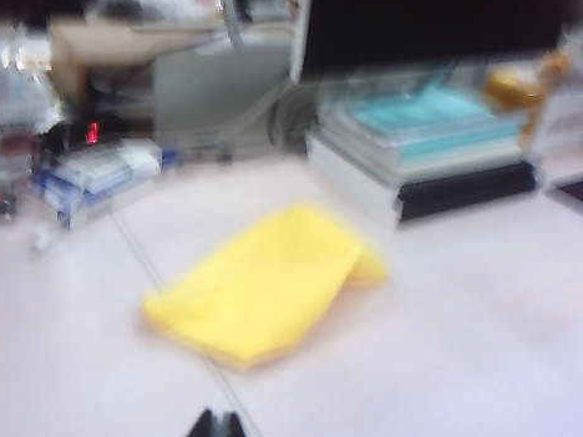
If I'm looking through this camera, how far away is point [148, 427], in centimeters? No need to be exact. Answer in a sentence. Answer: Measured from the camera, point [148, 427] is 43 cm away.
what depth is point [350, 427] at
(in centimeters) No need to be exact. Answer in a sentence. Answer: Point [350, 427] sits 46 cm from the camera.
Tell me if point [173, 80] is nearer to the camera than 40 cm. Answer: nope
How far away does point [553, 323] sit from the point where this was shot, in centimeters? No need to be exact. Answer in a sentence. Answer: Point [553, 323] is at a depth of 61 cm.
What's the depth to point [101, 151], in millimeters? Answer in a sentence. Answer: The depth of point [101, 151] is 753 mm.
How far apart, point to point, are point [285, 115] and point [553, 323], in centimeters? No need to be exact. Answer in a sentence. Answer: The distance separating point [285, 115] and point [553, 323] is roughly 47 cm.
